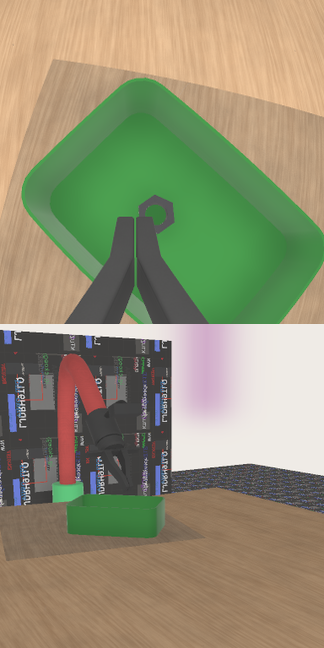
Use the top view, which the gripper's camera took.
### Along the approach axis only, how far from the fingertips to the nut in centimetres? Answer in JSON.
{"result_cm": 6.1}

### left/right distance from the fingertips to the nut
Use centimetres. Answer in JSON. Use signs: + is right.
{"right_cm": 2.3}

